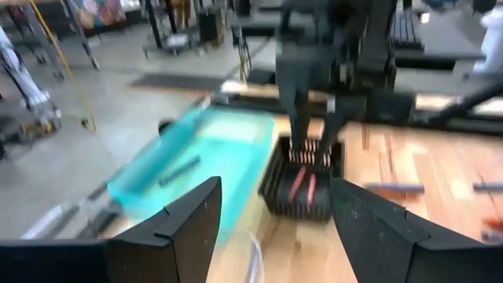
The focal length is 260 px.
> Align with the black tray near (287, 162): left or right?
right
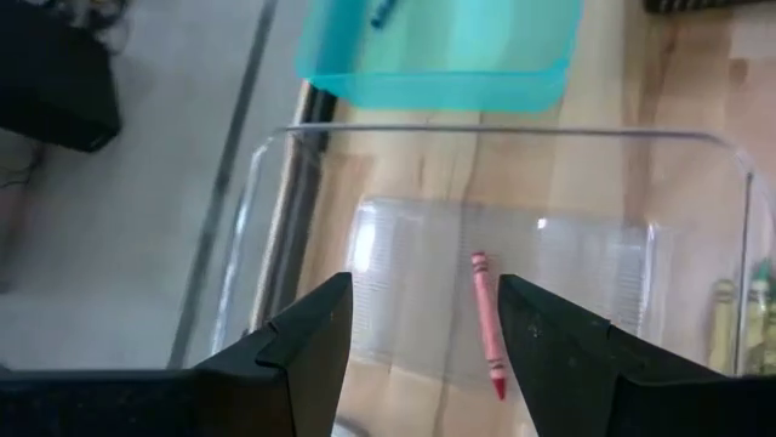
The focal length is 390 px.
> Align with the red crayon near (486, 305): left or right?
right
